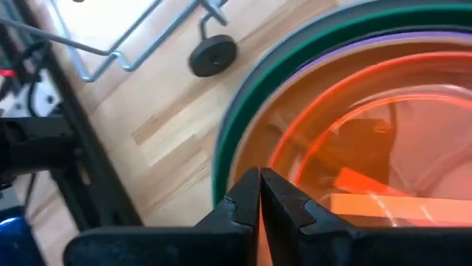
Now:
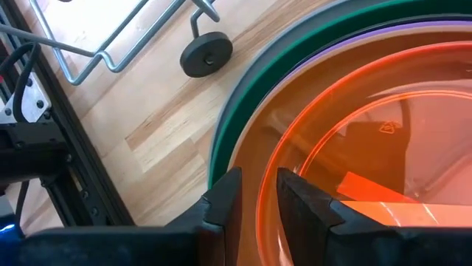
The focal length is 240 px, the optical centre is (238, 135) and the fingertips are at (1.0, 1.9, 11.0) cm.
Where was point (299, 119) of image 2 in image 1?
[299, 117]
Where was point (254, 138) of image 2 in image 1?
[258, 135]
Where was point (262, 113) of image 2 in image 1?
[267, 112]
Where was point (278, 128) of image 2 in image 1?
[280, 126]
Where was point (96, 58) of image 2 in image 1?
[110, 57]
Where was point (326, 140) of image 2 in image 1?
[324, 138]
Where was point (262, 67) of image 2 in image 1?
[267, 69]
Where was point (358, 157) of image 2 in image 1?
[352, 153]
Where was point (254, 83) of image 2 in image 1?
[259, 83]
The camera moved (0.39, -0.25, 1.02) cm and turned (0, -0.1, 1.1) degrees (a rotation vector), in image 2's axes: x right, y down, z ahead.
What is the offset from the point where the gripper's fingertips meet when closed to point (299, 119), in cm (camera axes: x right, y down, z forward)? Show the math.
In image 1: (299, 117)
Lens distortion: small
Without the rotation = (299, 117) rotated by (0, 0.1, -1.1) degrees = (299, 116)
Shift in y = 116 - 119 = -3 px, too small to triangulate
Depth ≈ 11.9 cm
Right of the camera = (x - centre x) × depth / focal length = (299 - 238) × 11.9 / 240 = 3.0 cm
Down from the camera = (y - centre y) × depth / focal length = (119 - 135) × 11.9 / 240 = -0.8 cm
From the fingertips = (right, down, depth) - fingertips = (3.0, -0.8, 11.9) - (1.0, 1.9, 11.0) = (2.0, -2.7, 0.9) cm
Between the fingers? no
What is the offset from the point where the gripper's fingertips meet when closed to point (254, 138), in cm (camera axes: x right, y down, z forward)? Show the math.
In image 1: (258, 135)
Lens distortion: small
Without the rotation = (258, 135) rotated by (0, 0.1, -1.1) degrees = (258, 135)
Shift in x = 258 - 254 = 4 px, too small to triangulate
Depth ≈ 12.7 cm
Right of the camera = (x - centre x) × depth / focal length = (254 - 238) × 12.7 / 240 = 0.8 cm
Down from the camera = (y - centre y) × depth / focal length = (138 - 135) × 12.7 / 240 = 0.2 cm
From the fingertips = (right, down, depth) - fingertips = (0.8, 0.2, 12.7) - (1.0, 1.9, 11.0) = (-0.2, -1.7, 1.7) cm
Between the fingers? no
